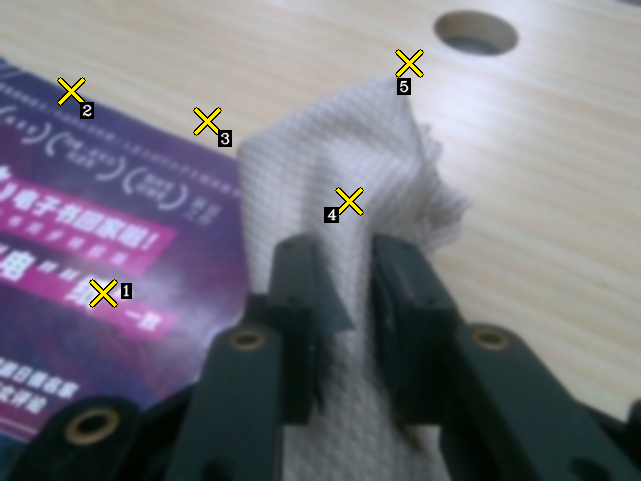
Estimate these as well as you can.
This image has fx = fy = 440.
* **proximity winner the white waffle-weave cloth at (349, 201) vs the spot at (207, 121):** the white waffle-weave cloth at (349, 201)
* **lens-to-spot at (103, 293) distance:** 148 millimetres
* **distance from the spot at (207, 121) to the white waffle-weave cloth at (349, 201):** 142 millimetres
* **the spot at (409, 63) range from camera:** 241 millimetres
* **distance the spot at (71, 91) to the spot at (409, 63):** 180 millimetres
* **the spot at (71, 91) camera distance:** 216 millimetres
